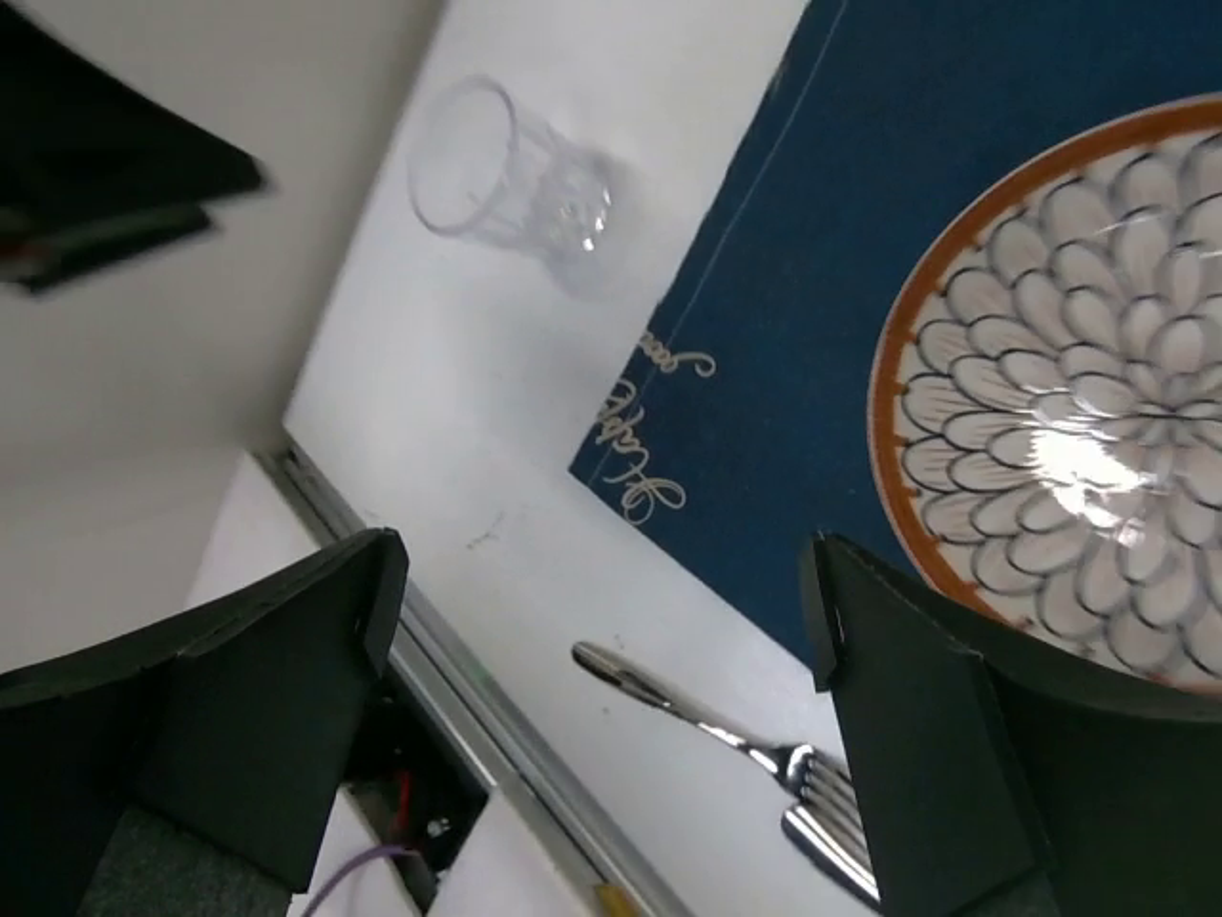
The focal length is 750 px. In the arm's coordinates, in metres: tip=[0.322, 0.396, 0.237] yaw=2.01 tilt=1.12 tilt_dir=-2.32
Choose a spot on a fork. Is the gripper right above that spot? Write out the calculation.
Fork: at (812, 774)
Going straight down, the gripper lands at: (928, 549)
Offset right in the picture ≈ -0.057 m
Offset up in the picture ≈ -0.105 m
Picture right, in the arm's axes = (cos(yaw), sin(yaw)) = (cos(2.01), sin(2.01)) = (-0.425, 0.905)
Picture up, in the arm's axes = (-sin(yaw), cos(yaw)) = (-0.905, -0.425)
Move = offset right × picture right + offset up × picture up = -0.057 × (-0.425, 0.905) + (-0.105) × (-0.905, -0.425) = (0.119, -0.007) m
Target = tip + move = (0.322, 0.396) + (0.119, -0.007) = (0.441, 0.389) m
Length of the move = √(0.119² + (-0.007)²) = 0.119 m
Lined up (within 0.02 m)? 0.119 ≥ 0.02, so no
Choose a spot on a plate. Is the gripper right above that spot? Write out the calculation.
Plate: at (1045, 381)
Going straight down, the gripper lands at: (928, 549)
Offset right in the picture ≈ 0.051 m
Offset up in the picture ≈ 0.067 m
Picture right, in the arm's axes = (cos(yaw), sin(yaw)) = (cos(2.01), sin(2.01)) = (-0.425, 0.905)
Picture up, in the arm's axes = (-sin(yaw), cos(yaw)) = (-0.905, -0.425)
Move = offset right × picture right + offset up × picture up = 0.051 × (-0.425, 0.905) + 0.067 × (-0.905, -0.425) = (-0.082, 0.018) m
Target = tip + move = (0.322, 0.396) + (-0.082, 0.018) = (0.240, 0.414) m
Length of the move = √((-0.082)² + 0.018²) = 0.084 m
Lined up (within 0.02 m)? 0.084 ≥ 0.02, so no
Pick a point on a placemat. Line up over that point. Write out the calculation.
Placemat: at (722, 444)
Going straight down, the gripper lands at: (928, 549)
Offset right in the picture ≈ -0.100 m
Offset up in the picture ≈ 0.053 m
Picture right, in the arm's axes = (cos(yaw), sin(yaw)) = (cos(2.01), sin(2.01)) = (-0.425, 0.905)
Picture up, in the arm's axes = (-sin(yaw), cos(yaw)) = (-0.905, -0.425)
Move = offset right × picture right + offset up × picture up = -0.100 × (-0.425, 0.905) + 0.053 × (-0.905, -0.425) = (-0.005, -0.113) m
Target = tip + move = (0.322, 0.396) + (-0.005, -0.113) = (0.317, 0.283) m
Length of the move = √((-0.005)² + (-0.113)²) = 0.113 m
Already lined up (within 0.02 m)? 0.113 ≥ 0.02, so no
